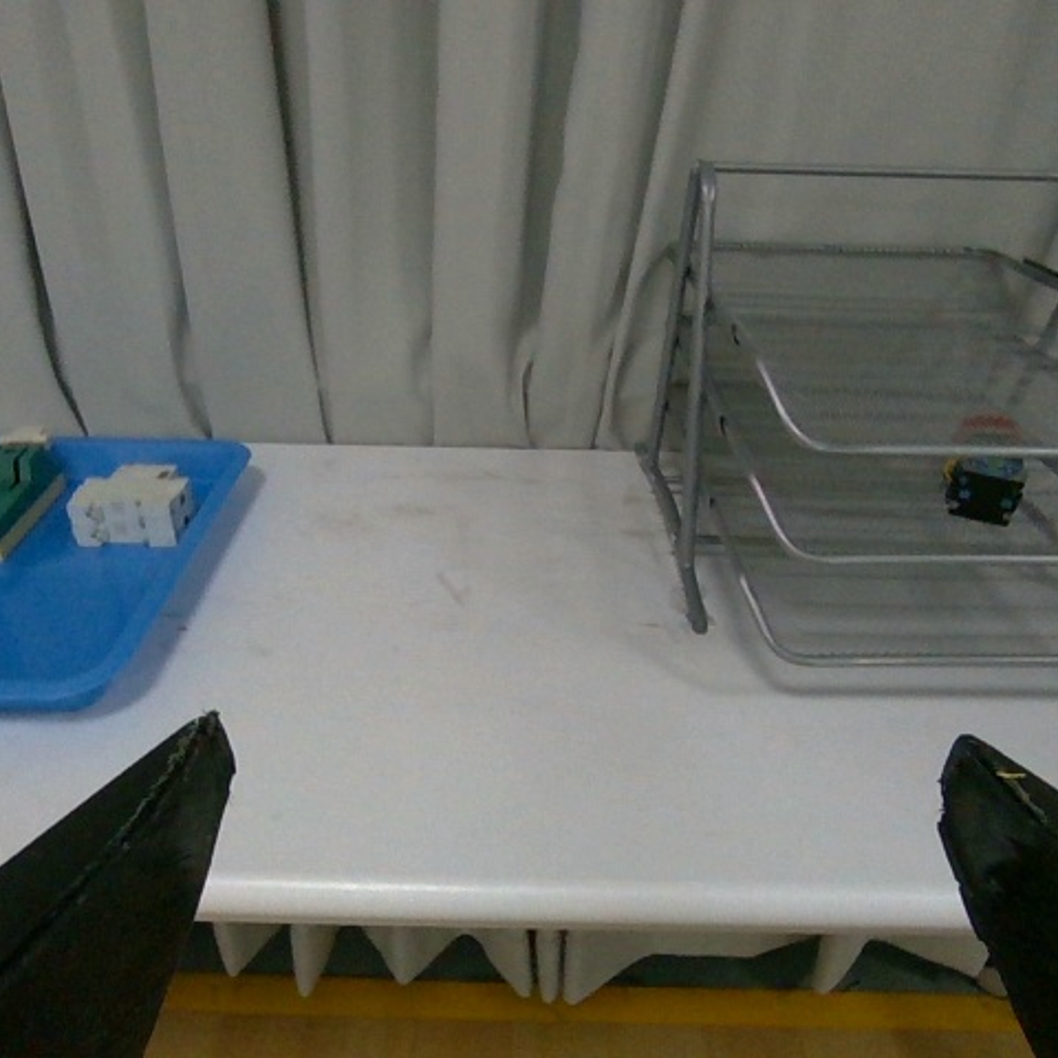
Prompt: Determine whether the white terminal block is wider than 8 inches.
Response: No.

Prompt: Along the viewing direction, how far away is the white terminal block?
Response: About 24.3 inches.

